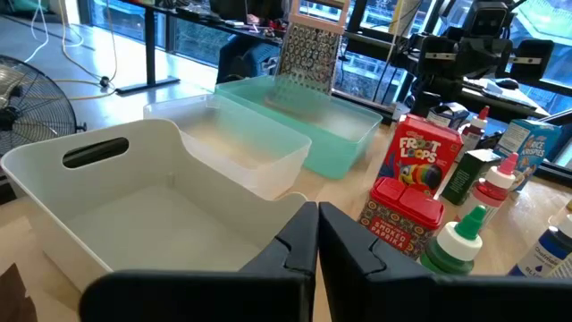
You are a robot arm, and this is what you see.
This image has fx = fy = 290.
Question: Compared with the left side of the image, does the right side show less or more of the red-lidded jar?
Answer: More

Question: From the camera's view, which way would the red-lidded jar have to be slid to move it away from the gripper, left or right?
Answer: Right

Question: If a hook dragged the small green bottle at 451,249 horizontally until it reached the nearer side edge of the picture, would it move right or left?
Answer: Right

